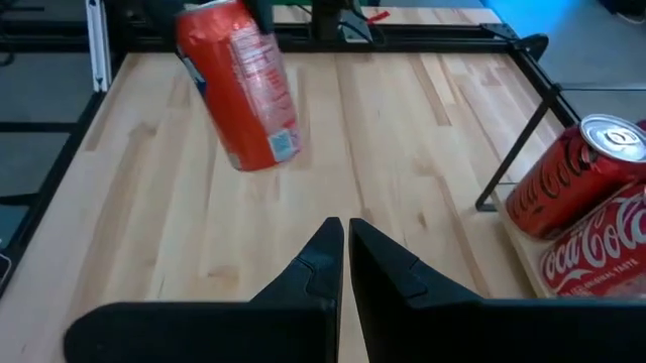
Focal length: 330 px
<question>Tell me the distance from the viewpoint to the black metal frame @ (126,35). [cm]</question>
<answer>57.3 cm</answer>
